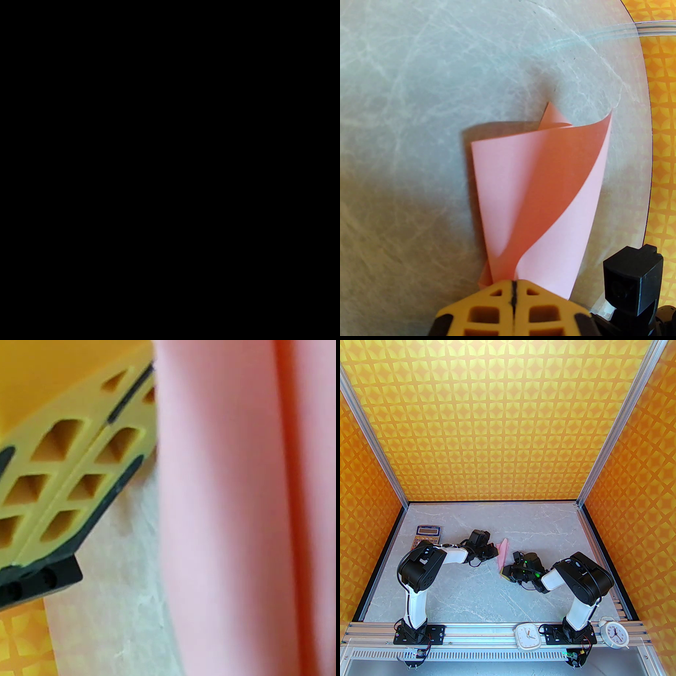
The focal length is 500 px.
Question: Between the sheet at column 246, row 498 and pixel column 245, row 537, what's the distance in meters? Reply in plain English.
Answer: The real-world distance between the sheet at column 246, row 498 and pixel column 245, row 537 is approximately 0.005 m.

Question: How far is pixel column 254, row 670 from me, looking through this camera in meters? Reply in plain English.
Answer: The distance from the camera to pixel column 254, row 670 is 0.070 m.

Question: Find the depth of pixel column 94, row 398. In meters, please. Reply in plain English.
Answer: The depth of pixel column 94, row 398 is 0.086 m.

